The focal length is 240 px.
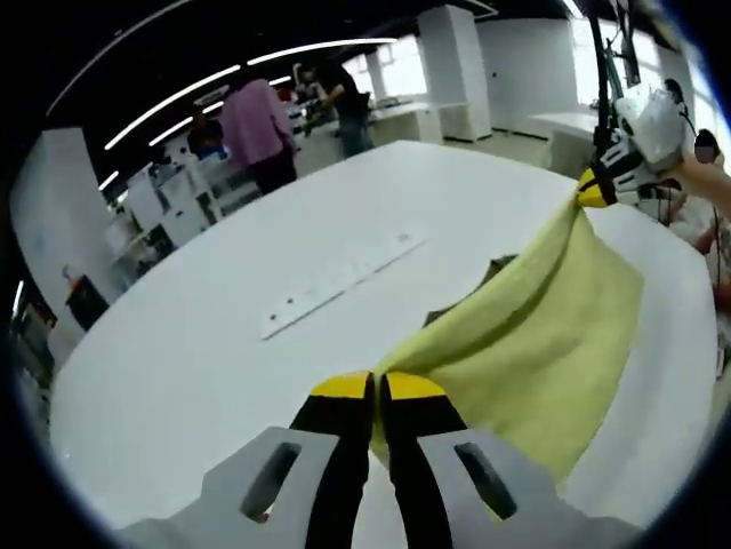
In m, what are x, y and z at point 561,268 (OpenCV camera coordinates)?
(0.189, -0.001, 0.194)

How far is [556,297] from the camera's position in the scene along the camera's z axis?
17.9 cm

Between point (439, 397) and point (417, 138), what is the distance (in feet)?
9.508

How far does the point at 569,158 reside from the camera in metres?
1.324

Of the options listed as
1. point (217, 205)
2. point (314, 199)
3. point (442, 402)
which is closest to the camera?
point (442, 402)

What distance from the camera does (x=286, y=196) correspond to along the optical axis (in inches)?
26.65

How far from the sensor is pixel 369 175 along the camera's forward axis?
2.127 feet

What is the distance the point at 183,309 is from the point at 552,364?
57.4 cm

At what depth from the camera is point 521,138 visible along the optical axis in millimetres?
3354

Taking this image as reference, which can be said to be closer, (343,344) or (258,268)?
(343,344)

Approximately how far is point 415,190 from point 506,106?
469.3 cm

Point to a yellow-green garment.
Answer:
(537, 337)

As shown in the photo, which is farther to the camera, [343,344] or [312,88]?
[312,88]

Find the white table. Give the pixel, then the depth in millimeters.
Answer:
(206,343), 291 millimeters

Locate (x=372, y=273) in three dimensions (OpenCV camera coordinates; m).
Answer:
(-0.004, 0.007, 0.334)

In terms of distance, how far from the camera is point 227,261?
1.508 ft

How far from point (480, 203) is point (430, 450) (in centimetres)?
45.0

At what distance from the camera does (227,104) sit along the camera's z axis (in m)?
1.141

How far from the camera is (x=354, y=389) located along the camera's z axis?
92 millimetres
